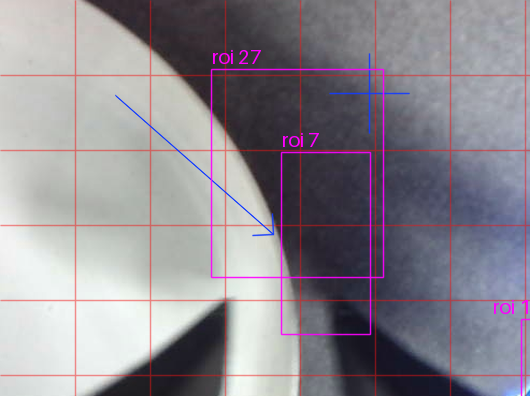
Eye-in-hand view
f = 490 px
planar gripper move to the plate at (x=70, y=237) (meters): left: 0.060; up: 0.017
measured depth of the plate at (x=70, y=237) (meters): 0.140
